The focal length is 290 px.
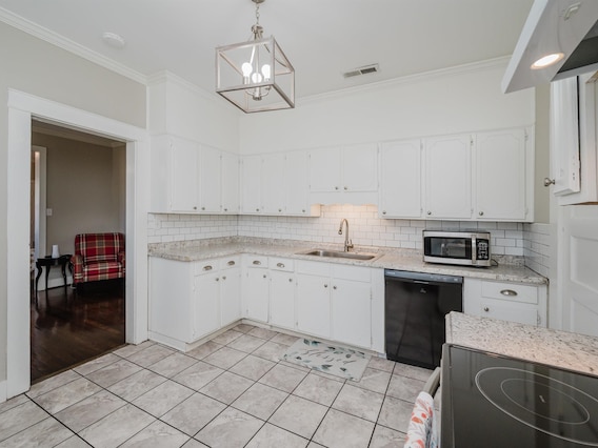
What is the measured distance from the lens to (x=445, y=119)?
295 cm

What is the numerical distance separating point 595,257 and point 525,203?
52.7 inches

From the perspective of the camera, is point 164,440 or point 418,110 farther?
point 418,110

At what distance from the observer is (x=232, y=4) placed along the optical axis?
6.65ft

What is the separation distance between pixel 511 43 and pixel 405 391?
3.03m

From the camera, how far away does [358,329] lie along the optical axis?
9.59ft

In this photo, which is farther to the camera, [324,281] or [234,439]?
[324,281]

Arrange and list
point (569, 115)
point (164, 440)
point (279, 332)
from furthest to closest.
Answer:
point (279, 332) → point (164, 440) → point (569, 115)

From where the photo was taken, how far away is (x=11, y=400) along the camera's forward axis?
2.13 m

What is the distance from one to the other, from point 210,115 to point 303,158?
1309 mm

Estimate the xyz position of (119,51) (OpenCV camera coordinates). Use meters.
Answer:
(-1.66, -1.60, 2.62)

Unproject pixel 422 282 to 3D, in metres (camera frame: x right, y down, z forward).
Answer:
(1.10, 0.52, 2.59)

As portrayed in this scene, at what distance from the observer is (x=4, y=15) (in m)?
2.10

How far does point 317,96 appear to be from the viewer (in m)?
3.55

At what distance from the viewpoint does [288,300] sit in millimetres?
3313

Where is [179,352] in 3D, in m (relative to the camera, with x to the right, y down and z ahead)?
(-1.22, 1.32, 2.92)

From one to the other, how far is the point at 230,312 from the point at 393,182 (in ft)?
7.83

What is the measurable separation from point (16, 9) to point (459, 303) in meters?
4.14

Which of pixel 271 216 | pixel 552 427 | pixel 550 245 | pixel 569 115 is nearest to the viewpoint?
pixel 552 427

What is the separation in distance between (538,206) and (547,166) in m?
0.35

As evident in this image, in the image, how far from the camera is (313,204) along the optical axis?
3.58m

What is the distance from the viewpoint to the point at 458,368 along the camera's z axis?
0.90 metres

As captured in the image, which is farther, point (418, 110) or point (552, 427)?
point (418, 110)
